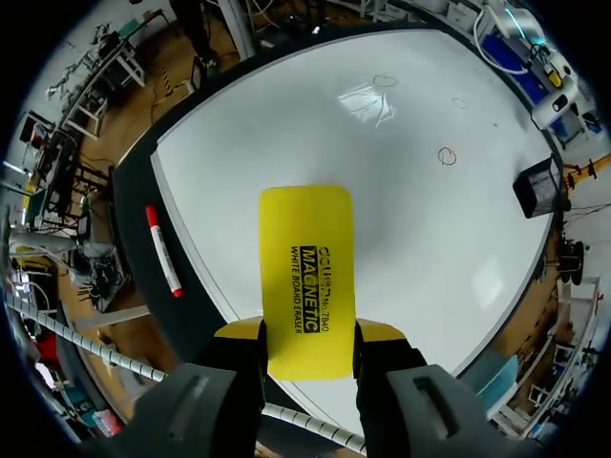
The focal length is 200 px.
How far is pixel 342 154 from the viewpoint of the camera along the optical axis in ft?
0.74

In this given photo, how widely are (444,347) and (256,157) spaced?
0.35m

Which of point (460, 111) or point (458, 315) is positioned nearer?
point (458, 315)

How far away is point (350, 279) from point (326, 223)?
27mm

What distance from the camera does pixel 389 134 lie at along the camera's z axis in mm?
228

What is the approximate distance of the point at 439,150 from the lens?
0.22 meters

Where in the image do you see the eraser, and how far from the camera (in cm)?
(305, 277), 8.8 cm

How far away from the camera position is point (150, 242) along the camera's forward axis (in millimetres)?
232

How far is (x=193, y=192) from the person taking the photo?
0.23 metres

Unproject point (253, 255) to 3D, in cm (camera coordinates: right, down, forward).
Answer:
(-6.4, 2.4, 21.8)

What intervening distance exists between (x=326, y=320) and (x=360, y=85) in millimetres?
316

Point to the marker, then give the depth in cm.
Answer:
[163, 250], 22.2 cm

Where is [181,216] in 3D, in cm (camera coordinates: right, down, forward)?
(-17.2, -2.3, 22.9)

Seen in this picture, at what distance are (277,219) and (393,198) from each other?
6.75 inches

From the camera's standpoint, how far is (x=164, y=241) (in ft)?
0.76

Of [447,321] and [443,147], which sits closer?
[447,321]

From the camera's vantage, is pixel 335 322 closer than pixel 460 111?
Yes

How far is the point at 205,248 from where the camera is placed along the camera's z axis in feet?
0.73

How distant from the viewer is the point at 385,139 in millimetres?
227
